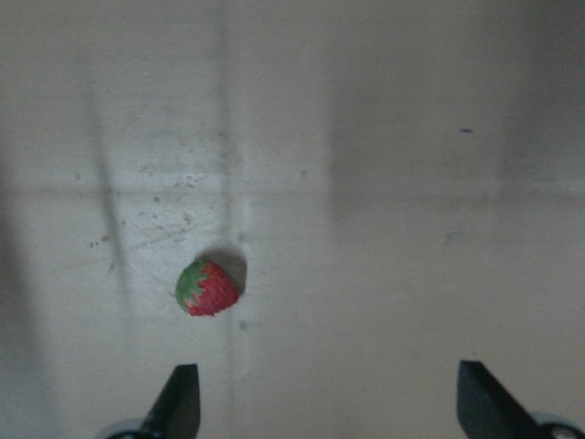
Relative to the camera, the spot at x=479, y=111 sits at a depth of 23.0 cm.
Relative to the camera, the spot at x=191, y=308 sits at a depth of 24.7 cm.
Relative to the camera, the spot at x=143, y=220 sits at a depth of 25.4 cm.
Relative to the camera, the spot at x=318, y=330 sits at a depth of 27.0 cm.
